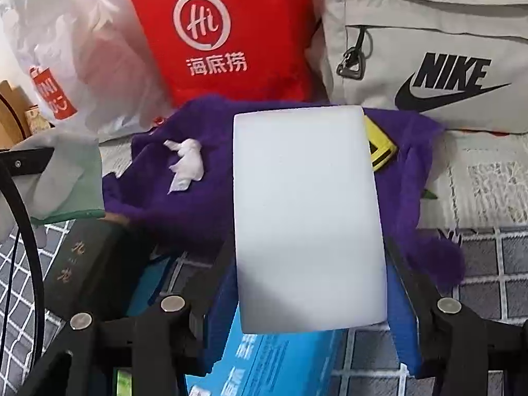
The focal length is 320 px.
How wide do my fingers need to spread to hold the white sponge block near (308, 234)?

I'd say 4.7 cm.

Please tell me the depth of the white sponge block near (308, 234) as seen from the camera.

I'd say 10.0 cm.

